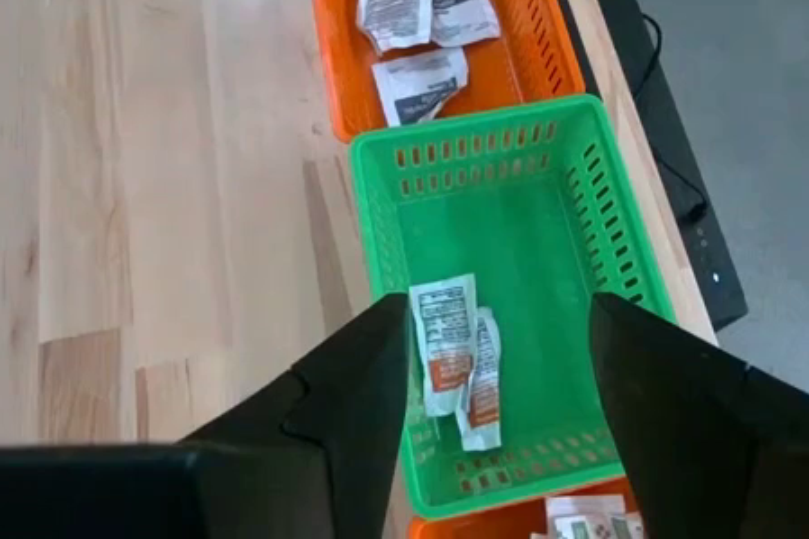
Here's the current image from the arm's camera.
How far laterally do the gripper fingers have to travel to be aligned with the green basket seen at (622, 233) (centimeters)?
6.3 centimeters to the right
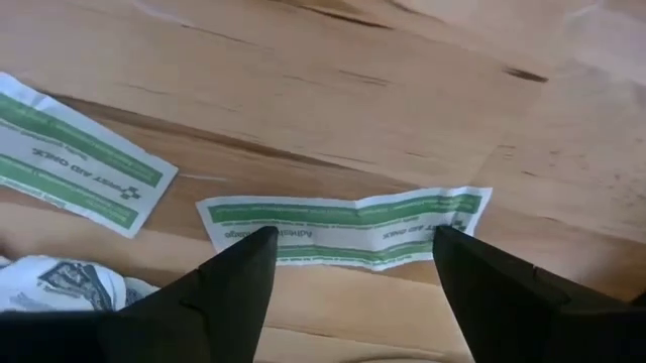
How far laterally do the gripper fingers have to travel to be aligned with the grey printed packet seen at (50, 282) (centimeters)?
10.0 centimeters to the left
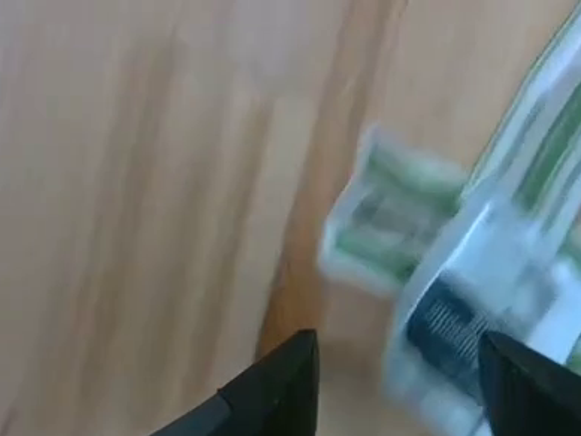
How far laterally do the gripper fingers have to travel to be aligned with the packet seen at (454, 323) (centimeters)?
1.2 centimeters to the right
